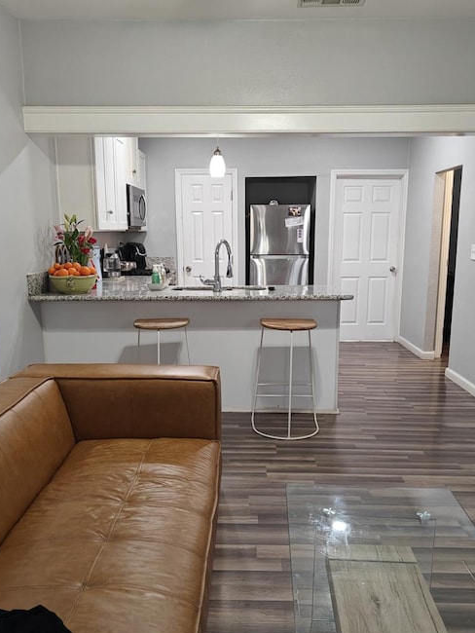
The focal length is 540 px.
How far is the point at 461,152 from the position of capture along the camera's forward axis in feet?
16.5

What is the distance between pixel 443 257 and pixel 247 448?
11.2 feet

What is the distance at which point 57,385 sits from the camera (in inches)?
94.1

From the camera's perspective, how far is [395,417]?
4118mm

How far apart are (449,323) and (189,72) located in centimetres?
463

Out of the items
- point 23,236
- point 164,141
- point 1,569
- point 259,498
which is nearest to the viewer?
point 1,569

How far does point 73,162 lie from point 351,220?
3595 millimetres

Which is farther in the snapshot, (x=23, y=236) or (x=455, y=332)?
(x=455, y=332)

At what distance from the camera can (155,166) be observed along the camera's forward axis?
21.7 ft

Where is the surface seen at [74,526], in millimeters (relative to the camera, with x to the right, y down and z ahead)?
(-509, 655, 1648)

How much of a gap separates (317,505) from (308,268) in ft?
16.0

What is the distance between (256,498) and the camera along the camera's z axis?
2.83 m

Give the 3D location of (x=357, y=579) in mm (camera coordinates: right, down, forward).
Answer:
(369, 808, 1628)

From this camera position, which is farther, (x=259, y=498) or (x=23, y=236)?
(x=23, y=236)

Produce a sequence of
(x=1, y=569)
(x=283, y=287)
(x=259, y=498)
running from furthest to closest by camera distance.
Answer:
(x=283, y=287)
(x=259, y=498)
(x=1, y=569)

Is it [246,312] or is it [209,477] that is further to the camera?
[246,312]

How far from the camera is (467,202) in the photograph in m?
4.89

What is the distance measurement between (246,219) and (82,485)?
5.21 metres

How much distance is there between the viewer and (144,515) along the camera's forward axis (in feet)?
5.67

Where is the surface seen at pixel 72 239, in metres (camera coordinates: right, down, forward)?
(-1.25, -0.58, 4.11)

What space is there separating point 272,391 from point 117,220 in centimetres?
221

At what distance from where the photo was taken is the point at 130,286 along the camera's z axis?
4.47 m

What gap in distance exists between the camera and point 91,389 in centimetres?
240
